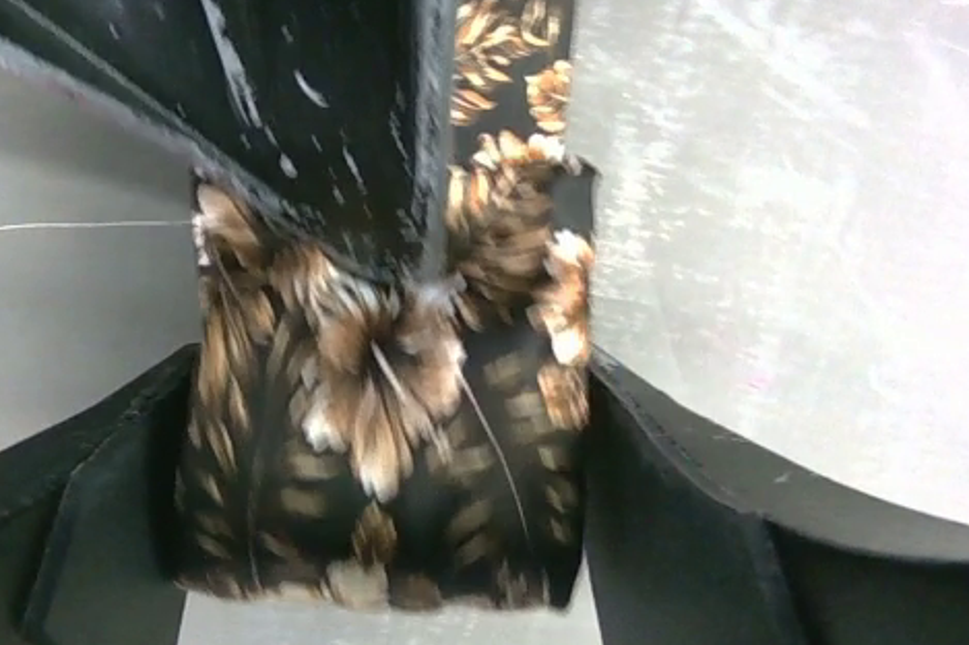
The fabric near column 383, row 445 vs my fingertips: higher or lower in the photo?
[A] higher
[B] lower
B
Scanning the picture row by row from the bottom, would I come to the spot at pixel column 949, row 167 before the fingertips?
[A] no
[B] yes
A
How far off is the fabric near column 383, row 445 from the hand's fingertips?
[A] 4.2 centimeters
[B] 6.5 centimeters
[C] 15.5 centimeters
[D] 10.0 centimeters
A
